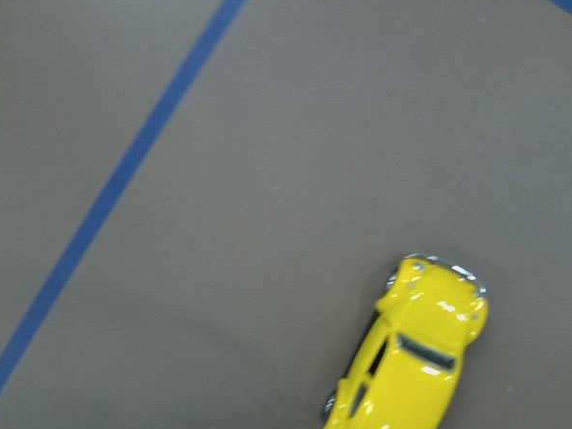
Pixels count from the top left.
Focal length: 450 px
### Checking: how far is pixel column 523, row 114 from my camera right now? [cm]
22.2

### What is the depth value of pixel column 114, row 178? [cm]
22.9

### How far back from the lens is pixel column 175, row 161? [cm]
22.9

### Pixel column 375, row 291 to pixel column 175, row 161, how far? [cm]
12.3

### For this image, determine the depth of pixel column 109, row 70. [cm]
23.2

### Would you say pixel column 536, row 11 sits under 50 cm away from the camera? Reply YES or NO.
YES

